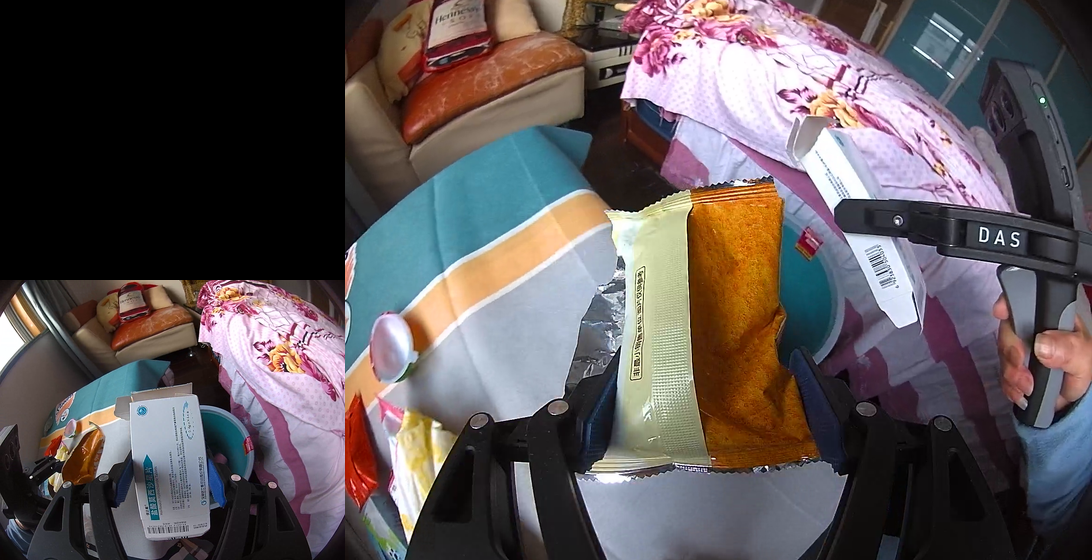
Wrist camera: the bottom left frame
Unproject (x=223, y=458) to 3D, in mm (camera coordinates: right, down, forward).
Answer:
(185, 138, 426)

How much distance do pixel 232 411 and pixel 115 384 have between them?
44.7cm

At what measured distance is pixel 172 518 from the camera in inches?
3.46

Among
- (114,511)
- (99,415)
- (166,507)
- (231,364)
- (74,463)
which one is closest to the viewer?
(166,507)

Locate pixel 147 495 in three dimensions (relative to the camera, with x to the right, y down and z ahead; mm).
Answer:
(-18, 61, 93)

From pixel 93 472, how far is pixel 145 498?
0.089 meters

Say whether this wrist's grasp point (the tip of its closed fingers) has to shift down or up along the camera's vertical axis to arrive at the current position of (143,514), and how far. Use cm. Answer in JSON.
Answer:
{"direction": "down", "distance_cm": 4.4}

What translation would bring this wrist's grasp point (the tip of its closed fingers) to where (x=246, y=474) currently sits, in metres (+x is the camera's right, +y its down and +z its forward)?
(0.148, 0.073, 0.083)

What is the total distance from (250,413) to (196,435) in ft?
1.252

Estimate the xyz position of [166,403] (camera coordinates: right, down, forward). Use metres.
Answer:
(-0.003, -0.013, 0.110)

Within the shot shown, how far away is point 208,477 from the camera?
98mm

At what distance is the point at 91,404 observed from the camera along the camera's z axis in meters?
0.366

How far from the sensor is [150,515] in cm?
8.9

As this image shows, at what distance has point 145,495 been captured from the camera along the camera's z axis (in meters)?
0.093

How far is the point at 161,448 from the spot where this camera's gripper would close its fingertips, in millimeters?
32

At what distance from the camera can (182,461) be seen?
0.327 ft

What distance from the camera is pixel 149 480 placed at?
96 millimetres

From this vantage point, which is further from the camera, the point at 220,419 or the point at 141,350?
the point at 141,350

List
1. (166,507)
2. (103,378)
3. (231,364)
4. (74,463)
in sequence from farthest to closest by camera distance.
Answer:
(103,378)
(231,364)
(74,463)
(166,507)

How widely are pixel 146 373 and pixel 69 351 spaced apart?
0.805 metres

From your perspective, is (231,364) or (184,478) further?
(231,364)

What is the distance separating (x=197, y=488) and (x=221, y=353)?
0.463m

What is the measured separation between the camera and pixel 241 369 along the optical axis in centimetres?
30.5

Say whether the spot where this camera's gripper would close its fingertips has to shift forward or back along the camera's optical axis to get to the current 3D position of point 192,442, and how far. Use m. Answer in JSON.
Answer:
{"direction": "back", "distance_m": 0.026}

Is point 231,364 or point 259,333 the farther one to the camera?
point 231,364

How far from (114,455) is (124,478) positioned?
197 mm

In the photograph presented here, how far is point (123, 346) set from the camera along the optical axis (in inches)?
32.91
